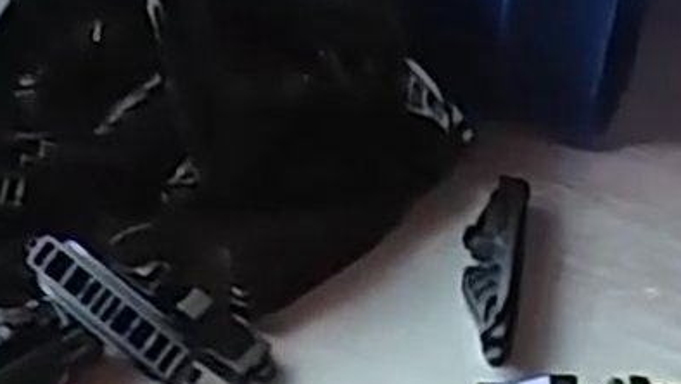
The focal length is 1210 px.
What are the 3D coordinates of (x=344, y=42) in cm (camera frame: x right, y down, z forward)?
(0.2, -5.6, 45.7)

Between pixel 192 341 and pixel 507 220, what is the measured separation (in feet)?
0.403

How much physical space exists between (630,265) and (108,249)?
192mm

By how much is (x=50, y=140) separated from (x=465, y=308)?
16.3 centimetres

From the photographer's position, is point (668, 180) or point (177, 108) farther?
point (668, 180)

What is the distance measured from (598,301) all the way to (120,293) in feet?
0.562

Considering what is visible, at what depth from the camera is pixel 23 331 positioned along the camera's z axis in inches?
16.62

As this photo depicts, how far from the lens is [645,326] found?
1.433 feet

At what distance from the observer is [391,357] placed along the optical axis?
427 mm

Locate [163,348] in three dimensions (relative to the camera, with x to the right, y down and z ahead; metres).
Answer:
(-0.060, 0.053, 0.407)

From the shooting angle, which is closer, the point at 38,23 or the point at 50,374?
the point at 50,374

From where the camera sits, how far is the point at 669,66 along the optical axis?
522mm

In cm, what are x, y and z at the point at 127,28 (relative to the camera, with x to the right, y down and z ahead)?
(-7.7, -5.9, 43.5)

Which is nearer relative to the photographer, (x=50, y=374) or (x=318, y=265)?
(x=50, y=374)

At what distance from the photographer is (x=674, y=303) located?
1.454ft

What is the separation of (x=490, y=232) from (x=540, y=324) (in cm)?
3.7

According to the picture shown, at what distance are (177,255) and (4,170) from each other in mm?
73

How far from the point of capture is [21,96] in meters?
0.435

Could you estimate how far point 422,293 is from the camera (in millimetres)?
445

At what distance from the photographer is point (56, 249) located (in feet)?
1.410

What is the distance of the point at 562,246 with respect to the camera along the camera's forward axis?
1.505 feet
